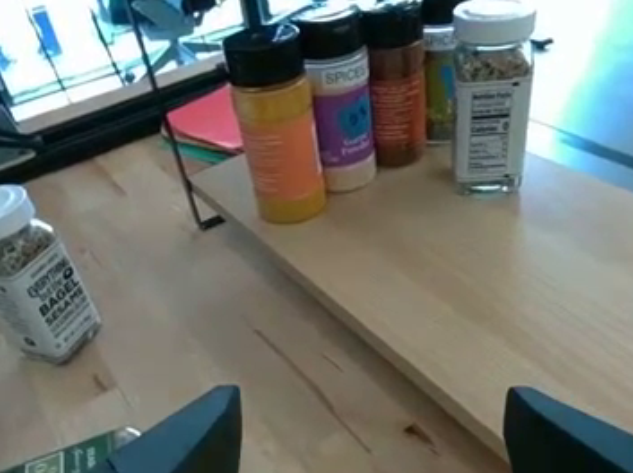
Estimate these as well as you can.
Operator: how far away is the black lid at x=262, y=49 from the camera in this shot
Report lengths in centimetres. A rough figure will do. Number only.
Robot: 31
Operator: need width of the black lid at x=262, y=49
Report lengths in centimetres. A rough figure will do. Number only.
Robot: 4
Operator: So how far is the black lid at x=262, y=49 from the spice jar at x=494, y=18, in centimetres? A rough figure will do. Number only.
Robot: 12
